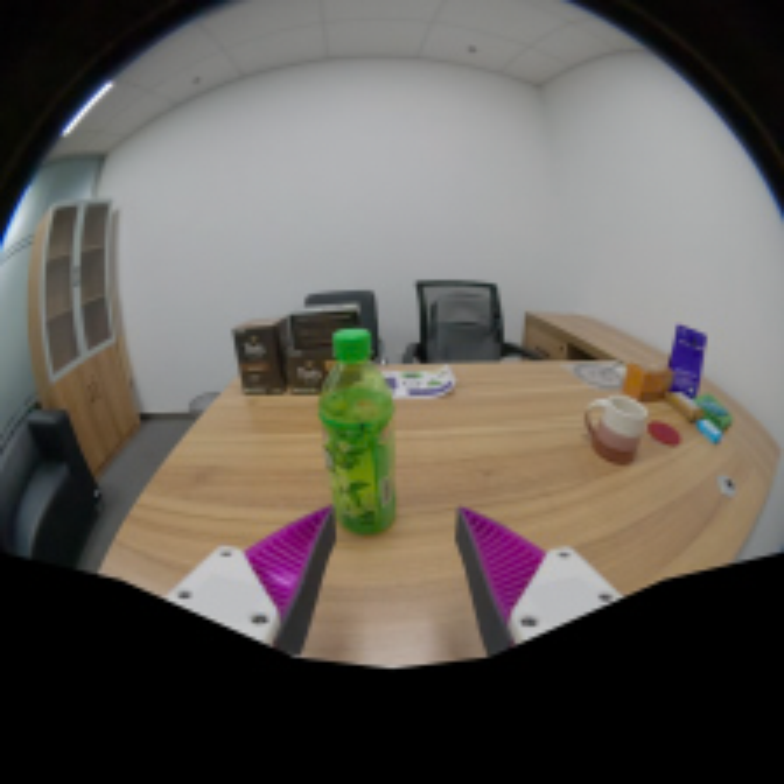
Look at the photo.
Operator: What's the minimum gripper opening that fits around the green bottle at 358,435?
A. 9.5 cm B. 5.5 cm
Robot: B
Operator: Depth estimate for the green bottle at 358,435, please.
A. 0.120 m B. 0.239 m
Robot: B
